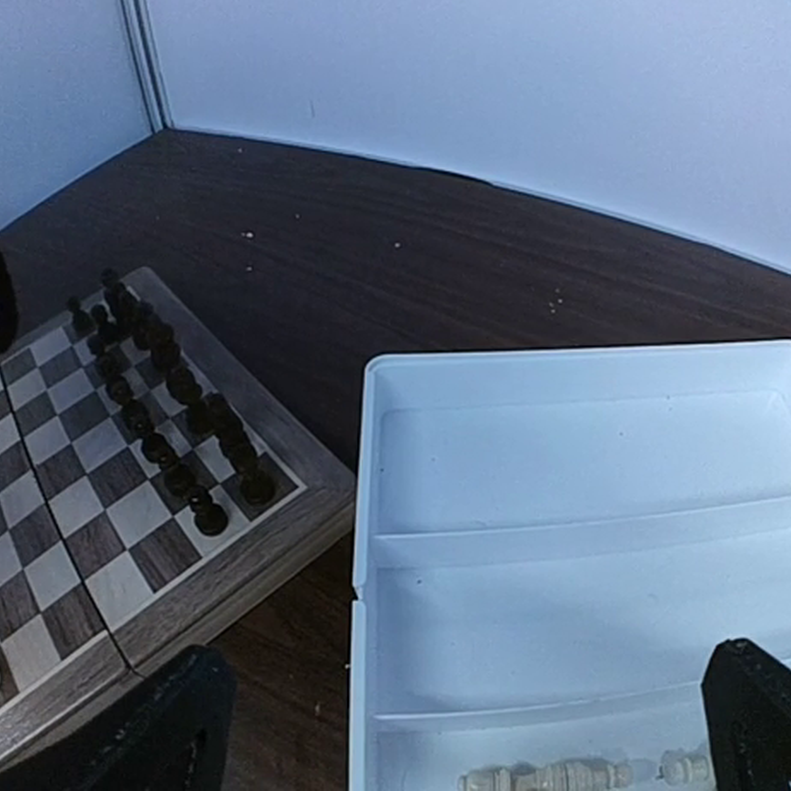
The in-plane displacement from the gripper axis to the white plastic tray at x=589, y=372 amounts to 7.1cm right and 4.2cm down.
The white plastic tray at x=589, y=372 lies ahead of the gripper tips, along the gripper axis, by 23.6cm.
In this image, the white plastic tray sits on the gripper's right.
